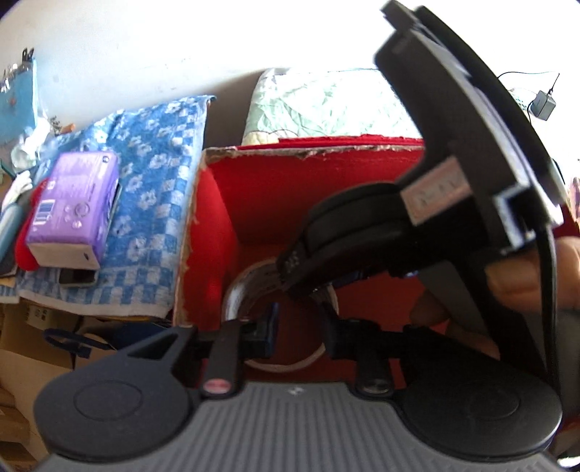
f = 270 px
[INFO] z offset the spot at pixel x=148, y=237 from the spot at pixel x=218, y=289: 0.119 meters
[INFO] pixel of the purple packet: x=73, y=203
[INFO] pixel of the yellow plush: not in view
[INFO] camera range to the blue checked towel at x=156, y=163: 0.351 meters
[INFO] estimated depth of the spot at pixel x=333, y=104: 0.389 meters
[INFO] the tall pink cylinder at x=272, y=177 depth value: can't see any tall pink cylinder
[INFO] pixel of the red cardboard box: x=290, y=192
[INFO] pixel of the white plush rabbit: can't see any white plush rabbit
